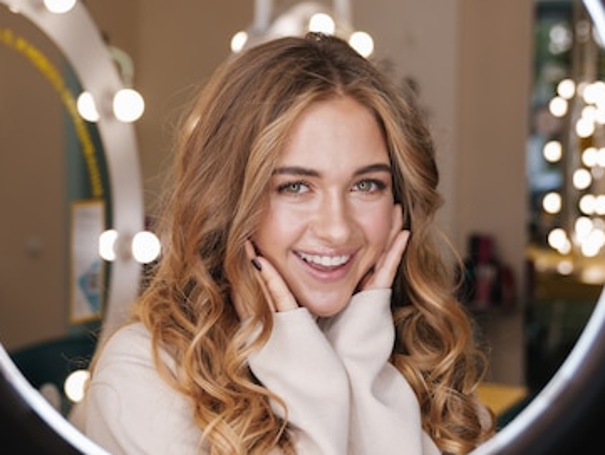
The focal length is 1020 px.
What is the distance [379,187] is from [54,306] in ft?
4.57

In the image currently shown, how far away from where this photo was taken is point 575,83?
8.25 ft

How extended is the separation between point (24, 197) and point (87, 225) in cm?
76

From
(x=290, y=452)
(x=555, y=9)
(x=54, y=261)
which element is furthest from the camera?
(x=555, y=9)

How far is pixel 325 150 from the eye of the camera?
30.9 inches

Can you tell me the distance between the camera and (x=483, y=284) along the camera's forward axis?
8.85 feet

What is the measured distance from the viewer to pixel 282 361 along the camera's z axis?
0.76m

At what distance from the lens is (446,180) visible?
8.90 feet

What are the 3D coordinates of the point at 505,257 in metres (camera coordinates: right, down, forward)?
(0.54, 0.08, 2.75)

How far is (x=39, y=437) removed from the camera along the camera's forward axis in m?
0.35

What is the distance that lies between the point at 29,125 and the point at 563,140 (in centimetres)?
132

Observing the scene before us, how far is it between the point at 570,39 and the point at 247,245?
186cm

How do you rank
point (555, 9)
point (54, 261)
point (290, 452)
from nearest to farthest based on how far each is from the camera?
point (290, 452), point (54, 261), point (555, 9)

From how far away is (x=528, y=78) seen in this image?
2663mm

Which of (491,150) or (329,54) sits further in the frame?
(491,150)

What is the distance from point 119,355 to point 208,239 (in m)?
0.12

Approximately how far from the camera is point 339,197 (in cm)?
77

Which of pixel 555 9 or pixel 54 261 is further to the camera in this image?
pixel 555 9

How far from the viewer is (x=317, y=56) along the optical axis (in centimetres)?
83

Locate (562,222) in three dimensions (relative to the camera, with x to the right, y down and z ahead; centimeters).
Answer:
(66, -1, 262)

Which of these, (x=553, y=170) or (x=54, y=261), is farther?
(x=553, y=170)

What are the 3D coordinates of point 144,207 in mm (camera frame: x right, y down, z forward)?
(-232, -30, 1506)

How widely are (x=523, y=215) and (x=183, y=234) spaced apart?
198cm
